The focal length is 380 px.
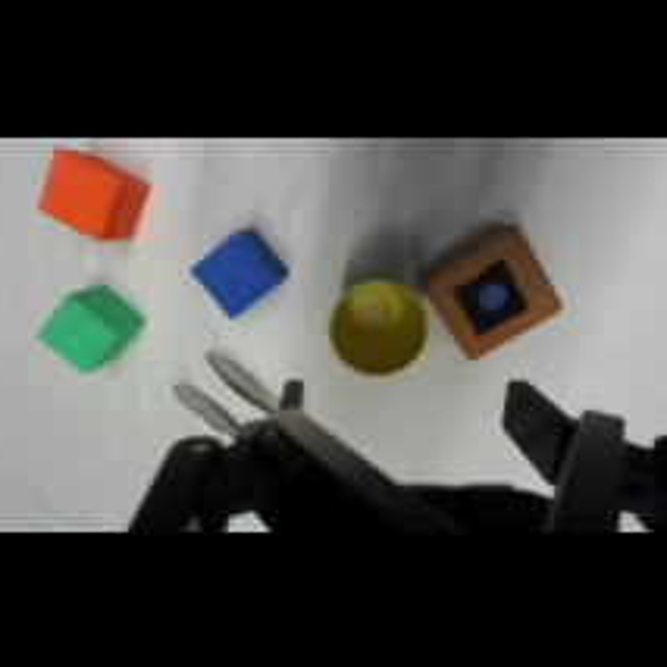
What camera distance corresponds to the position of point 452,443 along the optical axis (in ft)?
1.33

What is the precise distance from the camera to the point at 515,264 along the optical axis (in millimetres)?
317

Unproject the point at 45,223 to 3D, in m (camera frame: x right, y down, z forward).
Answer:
(-0.281, -0.107, 0.368)

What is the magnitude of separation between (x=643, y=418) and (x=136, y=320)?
0.52 m

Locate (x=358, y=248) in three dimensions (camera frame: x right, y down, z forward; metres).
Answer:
(0.023, -0.079, 0.357)

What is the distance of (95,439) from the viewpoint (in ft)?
1.41

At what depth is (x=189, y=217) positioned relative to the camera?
358 mm

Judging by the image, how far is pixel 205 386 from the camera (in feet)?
1.32

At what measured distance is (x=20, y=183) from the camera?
1.177ft

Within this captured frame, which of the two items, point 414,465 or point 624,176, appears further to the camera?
point 414,465

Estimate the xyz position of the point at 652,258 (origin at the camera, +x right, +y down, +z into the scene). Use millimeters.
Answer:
(288, -68, 346)

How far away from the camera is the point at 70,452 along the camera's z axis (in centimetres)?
43.6

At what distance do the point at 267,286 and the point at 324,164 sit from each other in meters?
0.12

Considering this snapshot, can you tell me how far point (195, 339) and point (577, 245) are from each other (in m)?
0.38

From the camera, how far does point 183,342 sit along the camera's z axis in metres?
0.39

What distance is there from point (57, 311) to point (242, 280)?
17.1cm

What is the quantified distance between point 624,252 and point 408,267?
193 mm

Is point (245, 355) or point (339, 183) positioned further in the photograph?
point (245, 355)

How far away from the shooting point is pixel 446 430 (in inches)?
15.81

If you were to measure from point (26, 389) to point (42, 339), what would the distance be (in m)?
0.12

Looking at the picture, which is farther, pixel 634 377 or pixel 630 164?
pixel 634 377
